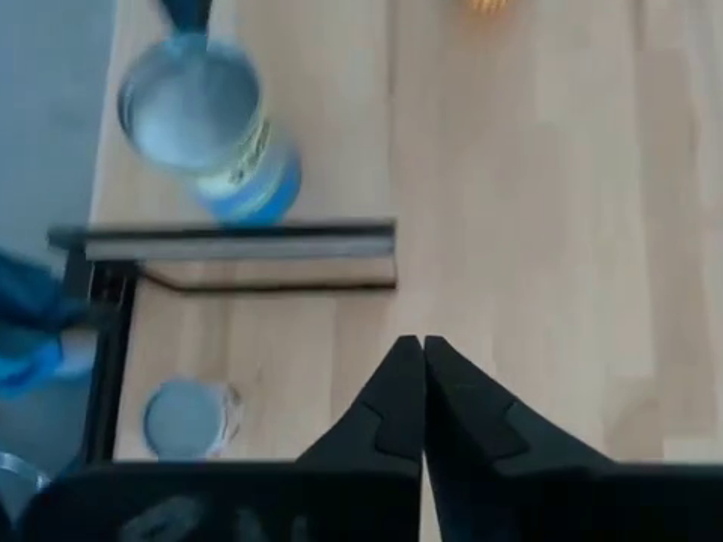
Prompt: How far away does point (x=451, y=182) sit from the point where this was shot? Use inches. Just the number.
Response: 18.3

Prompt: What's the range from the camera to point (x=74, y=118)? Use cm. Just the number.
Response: 141.7

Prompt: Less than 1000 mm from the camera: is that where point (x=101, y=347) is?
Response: yes

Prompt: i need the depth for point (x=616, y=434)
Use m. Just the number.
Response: 0.407

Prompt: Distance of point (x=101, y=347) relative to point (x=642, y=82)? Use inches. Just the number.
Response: 22.7

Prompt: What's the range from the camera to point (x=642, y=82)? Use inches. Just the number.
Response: 18.4

